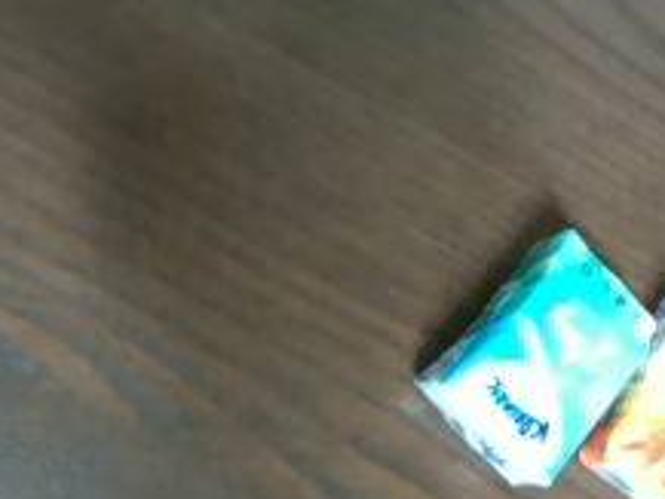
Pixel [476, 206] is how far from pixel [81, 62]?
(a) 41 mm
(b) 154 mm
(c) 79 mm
b
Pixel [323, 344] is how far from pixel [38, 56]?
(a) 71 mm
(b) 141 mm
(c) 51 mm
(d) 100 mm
b
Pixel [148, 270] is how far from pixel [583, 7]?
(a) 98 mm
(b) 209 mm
b
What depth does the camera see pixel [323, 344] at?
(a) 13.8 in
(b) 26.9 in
a
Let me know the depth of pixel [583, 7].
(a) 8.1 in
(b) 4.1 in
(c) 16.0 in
c
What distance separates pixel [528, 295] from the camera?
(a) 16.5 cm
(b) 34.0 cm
b
